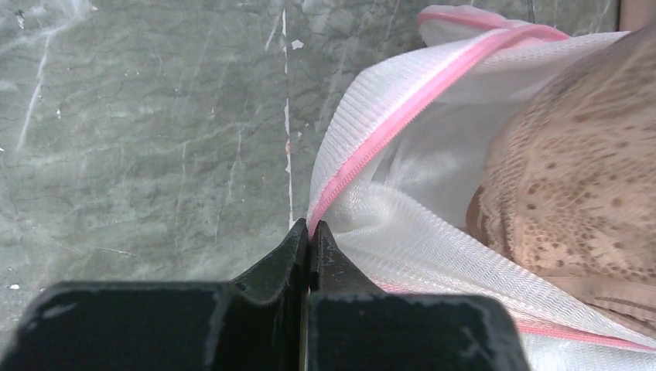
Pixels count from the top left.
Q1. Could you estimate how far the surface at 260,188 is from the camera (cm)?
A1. Approx. 22.1 centimetres.

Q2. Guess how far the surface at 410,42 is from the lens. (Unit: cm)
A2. Approx. 27.2 centimetres.

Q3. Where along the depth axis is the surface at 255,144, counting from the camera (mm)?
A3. Approx. 217 millimetres.

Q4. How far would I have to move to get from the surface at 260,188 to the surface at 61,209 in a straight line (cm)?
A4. Approx. 10.6 centimetres.

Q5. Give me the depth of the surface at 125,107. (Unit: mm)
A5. Approx. 181 millimetres.

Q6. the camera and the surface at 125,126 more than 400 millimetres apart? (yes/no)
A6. No.

